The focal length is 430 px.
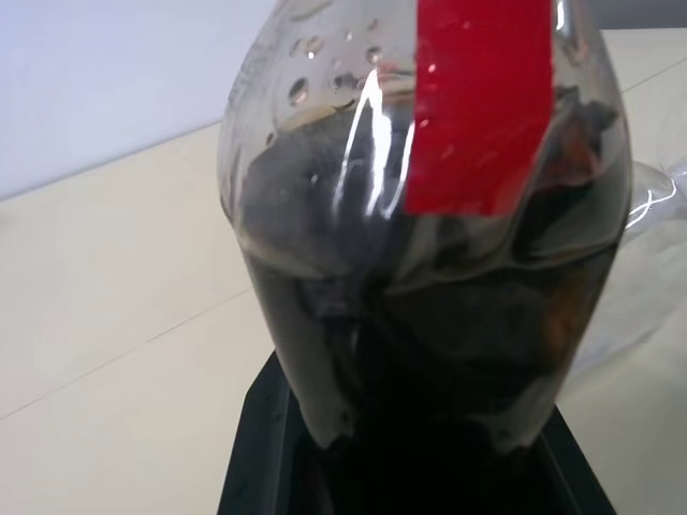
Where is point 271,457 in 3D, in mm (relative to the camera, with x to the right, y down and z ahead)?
(-10, 27, 57)

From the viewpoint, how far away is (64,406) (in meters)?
0.212

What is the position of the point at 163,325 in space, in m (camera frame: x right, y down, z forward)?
(-0.102, 0.038, 0.237)

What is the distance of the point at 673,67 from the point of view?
1.294 ft

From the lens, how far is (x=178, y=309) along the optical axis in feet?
0.812

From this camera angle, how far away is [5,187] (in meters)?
0.451

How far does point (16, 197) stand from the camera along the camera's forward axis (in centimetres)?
48.4

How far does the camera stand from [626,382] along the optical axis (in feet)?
0.581

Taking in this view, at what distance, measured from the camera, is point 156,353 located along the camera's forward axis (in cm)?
22.6

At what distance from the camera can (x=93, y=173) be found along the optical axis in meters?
0.504
